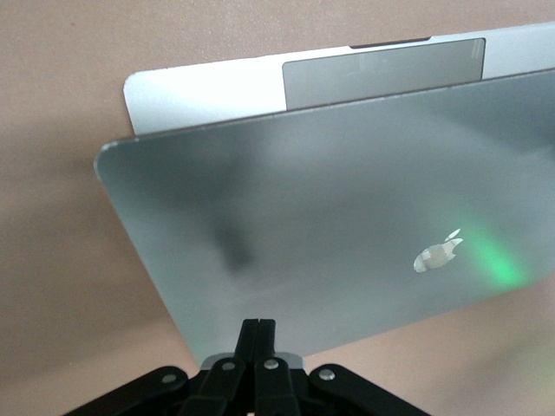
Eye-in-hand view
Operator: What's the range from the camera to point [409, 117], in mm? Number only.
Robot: 198
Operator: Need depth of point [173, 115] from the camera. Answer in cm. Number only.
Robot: 18.0
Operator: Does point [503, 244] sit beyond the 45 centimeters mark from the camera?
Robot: No
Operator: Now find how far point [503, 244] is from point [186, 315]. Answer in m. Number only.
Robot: 0.254
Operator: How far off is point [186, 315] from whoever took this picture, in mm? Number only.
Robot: 220
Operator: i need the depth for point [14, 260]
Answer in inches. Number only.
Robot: 7.5
